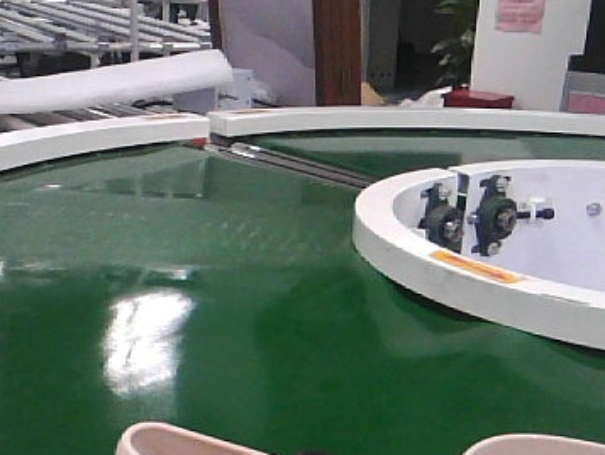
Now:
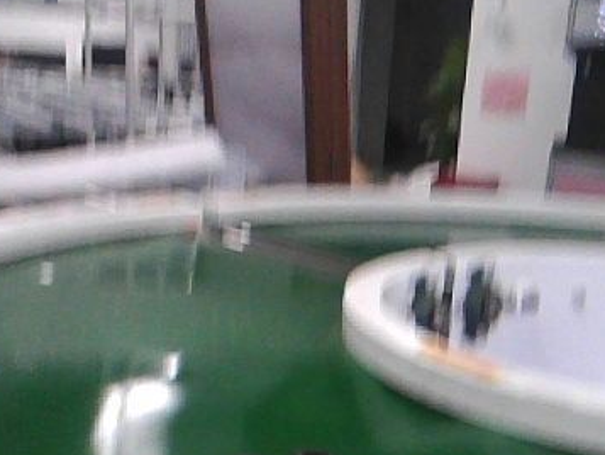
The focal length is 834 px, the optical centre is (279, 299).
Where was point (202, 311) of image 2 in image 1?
[212, 221]
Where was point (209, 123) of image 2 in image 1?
[215, 37]
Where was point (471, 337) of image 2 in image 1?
[485, 243]
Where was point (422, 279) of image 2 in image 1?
[435, 188]
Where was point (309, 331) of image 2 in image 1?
[320, 240]
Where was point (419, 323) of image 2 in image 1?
[431, 231]
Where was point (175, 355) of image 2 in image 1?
[185, 260]
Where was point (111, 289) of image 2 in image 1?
[119, 200]
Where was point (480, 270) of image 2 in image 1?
[494, 180]
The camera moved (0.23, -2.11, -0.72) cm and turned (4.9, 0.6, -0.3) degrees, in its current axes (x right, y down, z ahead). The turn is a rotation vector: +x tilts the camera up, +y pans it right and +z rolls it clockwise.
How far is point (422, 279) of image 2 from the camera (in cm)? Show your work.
Same point in image 1: (435, 188)
Lens distortion: small
With the camera's turn undone = (435, 188) rotated by (-4.9, -0.6, 0.3) degrees = (425, 261)
Shift in y = 261 − 279 = -18 px
Pixels from centre = 261 − 299 = -38 px
Depth = (focal length × move down − pixels from centre × move ahead) / shift = (834 × (-2.11) − (-38) × (-0.72)) / (-18) = (-1759.74 − 27.36) / (-18) = -1787.1 / (-18) = 99.3 cm
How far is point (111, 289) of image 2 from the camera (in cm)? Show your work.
Same point in image 1: (119, 200)
Lens distortion: small
With the camera's turn undone = (119, 200) rotated by (-4.9, -0.6, 0.3) degrees = (111, 271)
Shift in y = 271 − 289 = -18 px
Pixels from centre = 271 − 299 = -28 px
Depth = (focal length × move down − pixels from centre × move ahead) / shift = (834 × (-2.11) − (-28) × (-0.72)) / (-18) = (-1759.74 − 20.16) / (-18) = -1779.9 / (-18) = 98.9 cm
